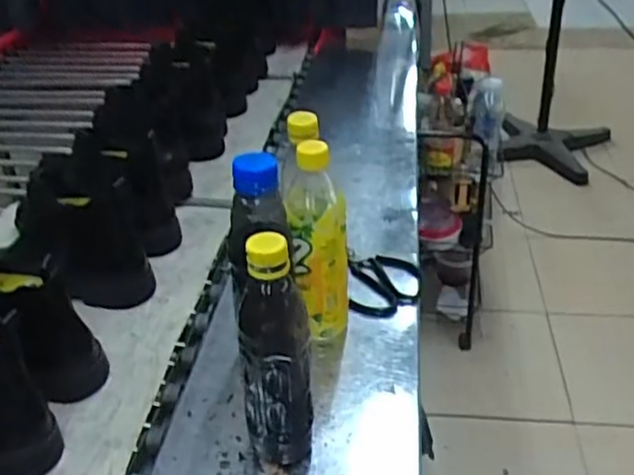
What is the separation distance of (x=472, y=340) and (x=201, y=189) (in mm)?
925

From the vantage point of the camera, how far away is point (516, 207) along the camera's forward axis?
223.0 centimetres

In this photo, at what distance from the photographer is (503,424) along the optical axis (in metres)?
1.515

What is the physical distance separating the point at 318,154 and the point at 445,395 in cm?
107.3

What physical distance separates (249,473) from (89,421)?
19.9 centimetres

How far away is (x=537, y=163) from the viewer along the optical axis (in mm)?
2419

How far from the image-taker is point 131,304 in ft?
2.759

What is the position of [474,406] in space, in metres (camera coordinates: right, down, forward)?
(0.359, 0.387, 1.546)

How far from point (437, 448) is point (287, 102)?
31.54 inches

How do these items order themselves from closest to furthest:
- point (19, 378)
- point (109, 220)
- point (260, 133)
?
point (19, 378), point (109, 220), point (260, 133)

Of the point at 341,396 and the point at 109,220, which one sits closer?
the point at 341,396

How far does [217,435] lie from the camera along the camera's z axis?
1.997 ft

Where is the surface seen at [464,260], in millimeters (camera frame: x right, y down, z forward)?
(375, 57, 1714)

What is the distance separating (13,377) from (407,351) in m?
0.370

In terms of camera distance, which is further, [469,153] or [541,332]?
[541,332]

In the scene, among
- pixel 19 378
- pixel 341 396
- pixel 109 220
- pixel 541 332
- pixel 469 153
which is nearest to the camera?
pixel 19 378

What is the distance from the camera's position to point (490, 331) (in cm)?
174.6

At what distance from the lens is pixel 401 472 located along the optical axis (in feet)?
1.925

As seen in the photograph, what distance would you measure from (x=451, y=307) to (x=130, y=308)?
1044 millimetres

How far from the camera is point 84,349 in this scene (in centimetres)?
69.1

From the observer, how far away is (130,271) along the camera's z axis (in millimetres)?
830

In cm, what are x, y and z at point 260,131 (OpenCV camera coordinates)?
(-11.1, -20.8, 132.3)

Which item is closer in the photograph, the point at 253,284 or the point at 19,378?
the point at 253,284
